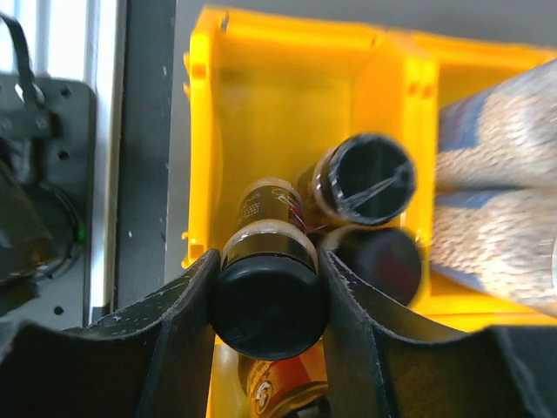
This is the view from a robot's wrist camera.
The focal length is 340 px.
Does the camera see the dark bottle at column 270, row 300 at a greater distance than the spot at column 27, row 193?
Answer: no
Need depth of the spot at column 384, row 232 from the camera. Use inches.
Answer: From the viewpoint of this photo, the spot at column 384, row 232 is 5.6 in away.
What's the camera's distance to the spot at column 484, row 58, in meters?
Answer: The depth of the spot at column 484, row 58 is 0.229 m.
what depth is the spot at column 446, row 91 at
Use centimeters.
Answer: Along the camera's viewing axis, the spot at column 446, row 91 is 25.9 cm out.
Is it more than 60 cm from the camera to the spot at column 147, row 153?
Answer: no
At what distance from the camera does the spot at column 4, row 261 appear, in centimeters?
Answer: The camera is separated from the spot at column 4, row 261 by 11.3 cm.
